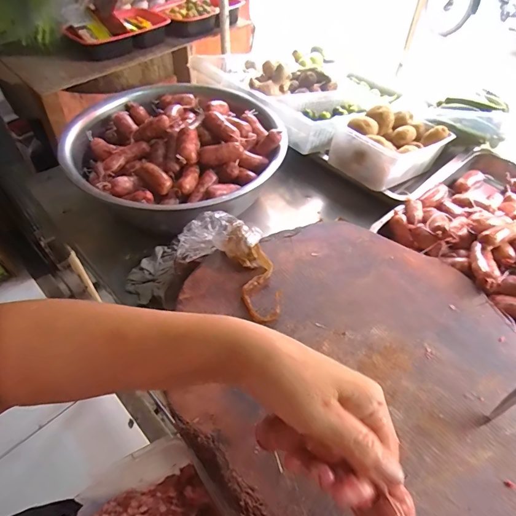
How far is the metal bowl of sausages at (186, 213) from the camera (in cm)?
64.0
